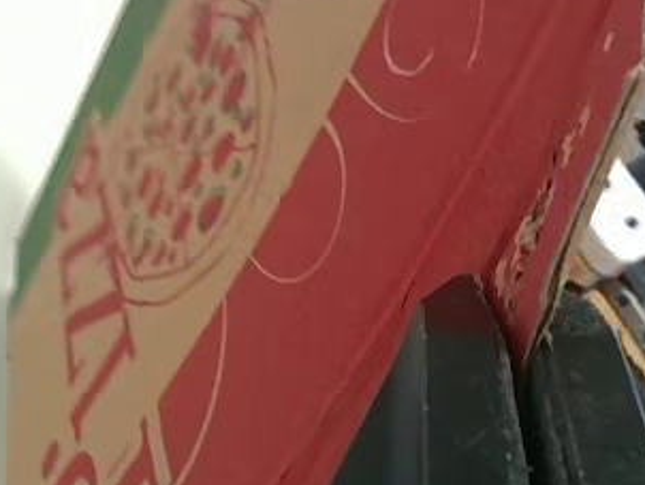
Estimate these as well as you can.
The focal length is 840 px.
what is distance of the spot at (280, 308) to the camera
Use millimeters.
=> 145 millimeters.
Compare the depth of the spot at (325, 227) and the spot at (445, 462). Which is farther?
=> The spot at (325, 227).
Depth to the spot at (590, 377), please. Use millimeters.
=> 71 millimeters.
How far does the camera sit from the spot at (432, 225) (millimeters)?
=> 114 millimeters.
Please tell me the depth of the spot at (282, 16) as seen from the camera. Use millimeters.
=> 176 millimeters.
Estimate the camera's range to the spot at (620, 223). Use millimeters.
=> 350 millimeters.
